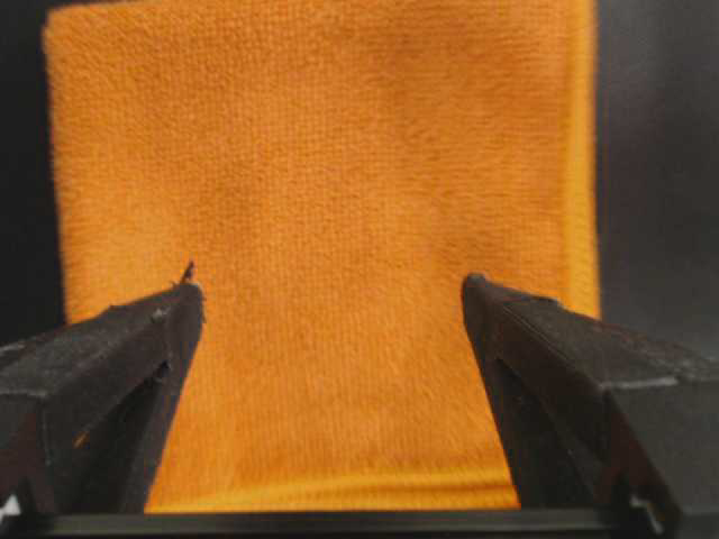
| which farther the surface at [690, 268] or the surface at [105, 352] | The surface at [690, 268]. |
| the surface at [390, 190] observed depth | 0.19 m. |
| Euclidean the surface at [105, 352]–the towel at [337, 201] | 0.09 m. |
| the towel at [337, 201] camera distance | 0.19 m. |
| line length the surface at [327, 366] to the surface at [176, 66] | 0.09 m. |
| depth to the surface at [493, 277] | 0.19 m. |
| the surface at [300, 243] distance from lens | 0.19 m. |
